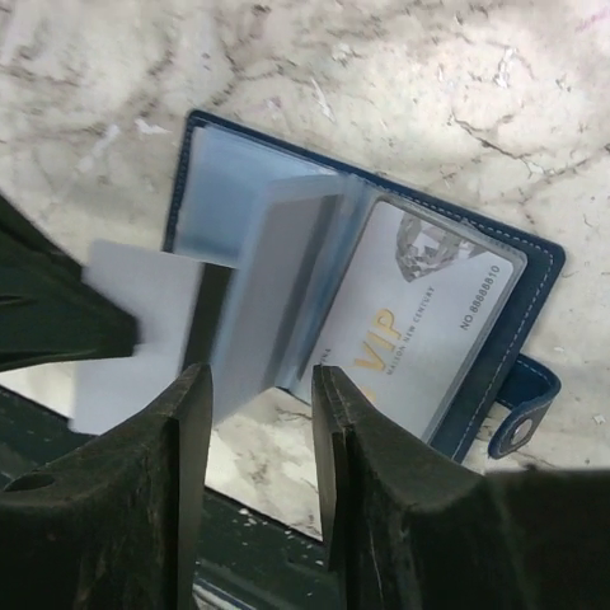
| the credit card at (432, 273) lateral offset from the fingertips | Right by 5.8 cm. |
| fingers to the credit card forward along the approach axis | 5.2 cm. |
